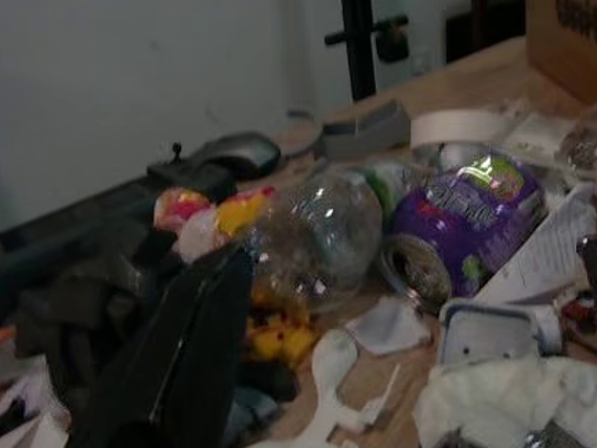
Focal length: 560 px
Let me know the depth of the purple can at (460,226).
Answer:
30.8 cm.
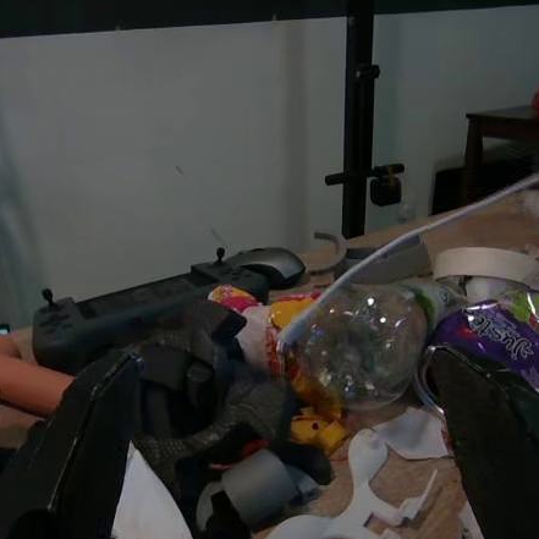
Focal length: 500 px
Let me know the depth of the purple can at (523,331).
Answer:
29.7 cm.
